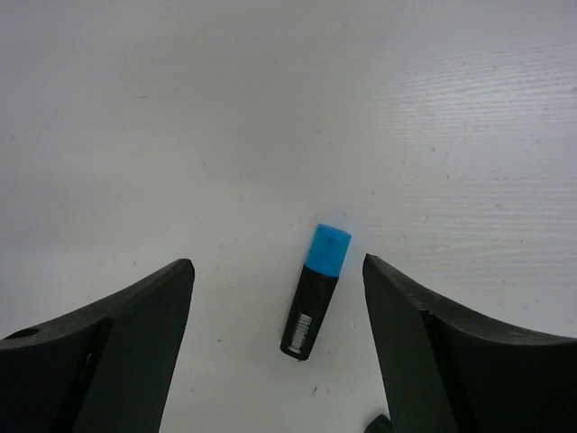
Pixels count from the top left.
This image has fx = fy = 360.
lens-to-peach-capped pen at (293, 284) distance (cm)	not in frame
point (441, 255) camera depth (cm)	25.2
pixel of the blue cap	(328, 250)
